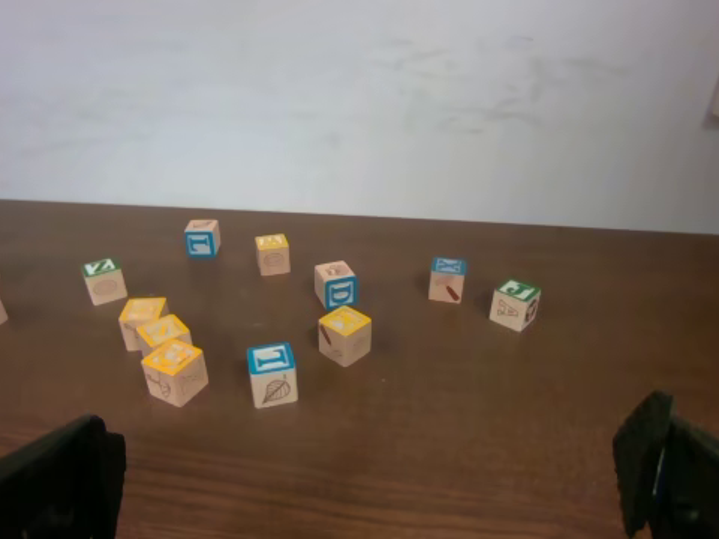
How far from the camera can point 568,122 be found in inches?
21.64

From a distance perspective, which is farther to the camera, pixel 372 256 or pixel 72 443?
pixel 372 256

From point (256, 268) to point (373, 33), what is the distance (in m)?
0.28

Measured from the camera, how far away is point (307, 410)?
1.087 ft

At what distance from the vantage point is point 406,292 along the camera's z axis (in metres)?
0.47

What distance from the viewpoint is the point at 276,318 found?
0.43 m

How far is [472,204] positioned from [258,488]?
43.9 centimetres

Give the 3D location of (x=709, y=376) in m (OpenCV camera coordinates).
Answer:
(0.264, 0.081, 0.369)

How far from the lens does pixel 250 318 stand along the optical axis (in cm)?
42.7

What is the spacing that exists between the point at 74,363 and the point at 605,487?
1.239 feet

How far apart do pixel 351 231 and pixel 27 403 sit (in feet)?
1.20

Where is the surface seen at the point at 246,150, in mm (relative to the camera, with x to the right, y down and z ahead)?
(-141, -148, 602)

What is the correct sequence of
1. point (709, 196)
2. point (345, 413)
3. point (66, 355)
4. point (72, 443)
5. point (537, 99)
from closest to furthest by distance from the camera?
point (72, 443), point (345, 413), point (66, 355), point (537, 99), point (709, 196)

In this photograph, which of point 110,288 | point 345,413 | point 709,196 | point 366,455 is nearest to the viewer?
point 366,455

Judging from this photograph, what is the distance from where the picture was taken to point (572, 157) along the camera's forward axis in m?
0.57

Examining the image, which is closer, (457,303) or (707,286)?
(457,303)

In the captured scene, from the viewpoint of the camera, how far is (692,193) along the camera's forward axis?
578mm

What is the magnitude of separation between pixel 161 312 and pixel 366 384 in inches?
6.71

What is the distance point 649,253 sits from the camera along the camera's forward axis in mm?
549

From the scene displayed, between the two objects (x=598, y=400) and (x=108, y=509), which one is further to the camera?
(x=598, y=400)

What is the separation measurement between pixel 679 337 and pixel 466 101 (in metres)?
0.32

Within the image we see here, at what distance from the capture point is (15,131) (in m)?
0.62

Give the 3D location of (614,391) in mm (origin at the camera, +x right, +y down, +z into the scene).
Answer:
(185, 88, 354)
